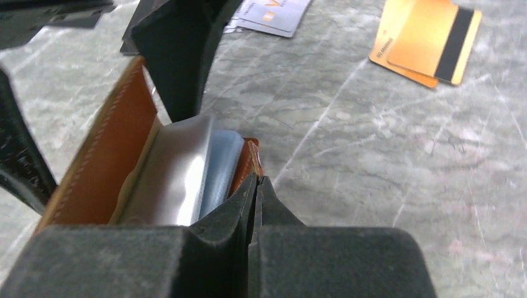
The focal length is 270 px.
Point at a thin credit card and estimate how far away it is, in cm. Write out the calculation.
Pixel: (430, 51)
Endpoints: (403, 27), (470, 49)
Span in the image = sqrt((470 - 403)^2 + (49 - 27)^2) = 71 px
Physical span ≈ 5.4 cm
Distance from the camera = focal length * physical span / span in the image = 270 * 5.4 / 71 = 20.5 cm
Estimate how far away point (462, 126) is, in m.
0.187
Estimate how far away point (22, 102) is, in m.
0.227
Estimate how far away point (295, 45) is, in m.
0.231
